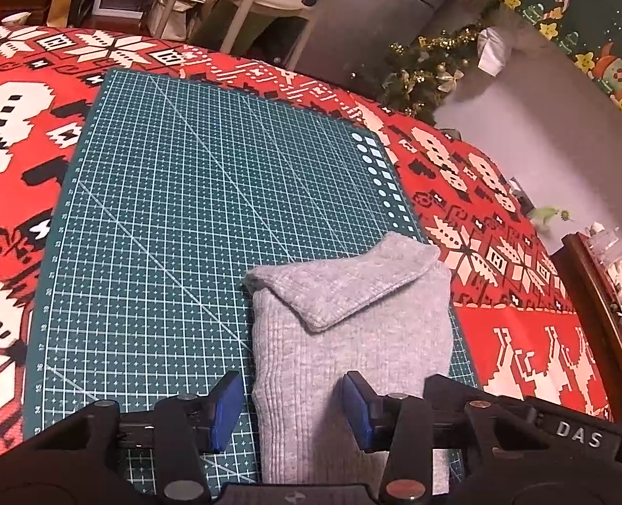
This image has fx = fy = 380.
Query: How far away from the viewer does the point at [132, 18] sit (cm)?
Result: 134.4 cm or so.
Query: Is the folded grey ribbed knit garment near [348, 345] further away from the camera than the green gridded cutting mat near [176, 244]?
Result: no
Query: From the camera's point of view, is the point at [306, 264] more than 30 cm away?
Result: no
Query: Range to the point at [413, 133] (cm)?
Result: Roughly 49.9 cm.
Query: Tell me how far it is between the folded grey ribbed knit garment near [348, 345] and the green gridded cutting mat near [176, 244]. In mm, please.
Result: approx 114 mm
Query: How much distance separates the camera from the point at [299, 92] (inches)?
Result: The depth is 16.3 in.
